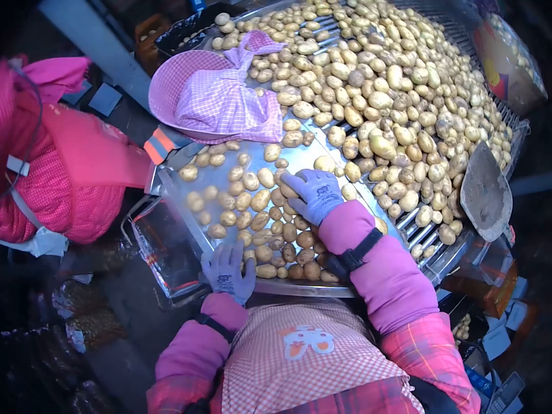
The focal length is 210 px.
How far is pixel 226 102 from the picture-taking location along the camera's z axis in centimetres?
45.3

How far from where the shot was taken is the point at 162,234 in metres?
0.77

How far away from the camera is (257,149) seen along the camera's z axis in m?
0.51

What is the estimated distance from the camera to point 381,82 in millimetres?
397

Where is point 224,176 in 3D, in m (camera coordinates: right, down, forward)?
(-0.132, -0.078, 0.527)

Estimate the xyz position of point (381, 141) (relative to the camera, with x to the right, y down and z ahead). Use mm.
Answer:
(225, -143, 401)

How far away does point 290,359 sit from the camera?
196 mm

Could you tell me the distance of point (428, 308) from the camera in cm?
22.0

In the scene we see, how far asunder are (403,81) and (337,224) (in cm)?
44.7

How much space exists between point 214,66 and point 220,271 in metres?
0.53

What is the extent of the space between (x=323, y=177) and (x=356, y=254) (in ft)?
0.54

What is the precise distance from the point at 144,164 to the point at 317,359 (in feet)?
2.17

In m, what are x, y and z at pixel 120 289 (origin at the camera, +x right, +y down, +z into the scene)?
(-1.251, 0.634, 1.254)

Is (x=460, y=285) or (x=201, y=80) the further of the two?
(x=460, y=285)

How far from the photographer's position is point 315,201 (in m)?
0.37

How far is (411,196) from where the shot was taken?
1.397 ft

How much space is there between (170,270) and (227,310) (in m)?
0.33

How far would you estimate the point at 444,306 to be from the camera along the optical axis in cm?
66.9

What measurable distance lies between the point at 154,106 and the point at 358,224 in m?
0.47
